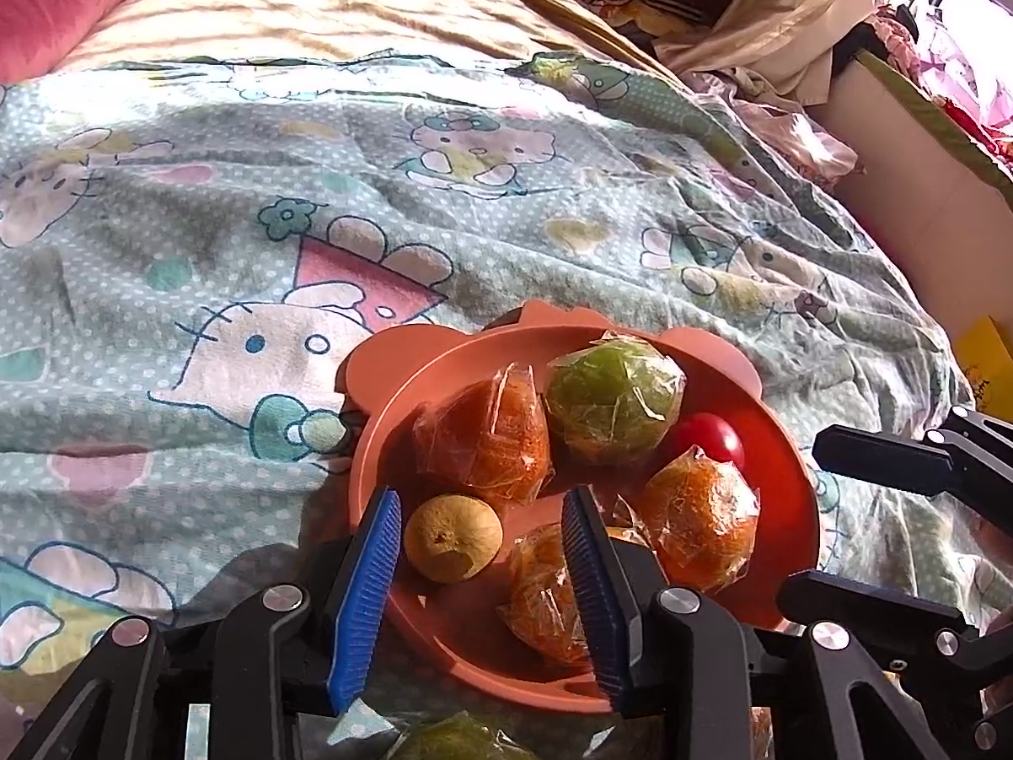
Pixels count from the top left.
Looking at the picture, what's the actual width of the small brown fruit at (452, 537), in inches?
~1.1in.
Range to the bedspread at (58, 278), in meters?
~0.148m.
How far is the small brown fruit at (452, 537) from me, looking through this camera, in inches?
~5.2in.
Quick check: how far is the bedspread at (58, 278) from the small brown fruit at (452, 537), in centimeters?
~17.3cm.
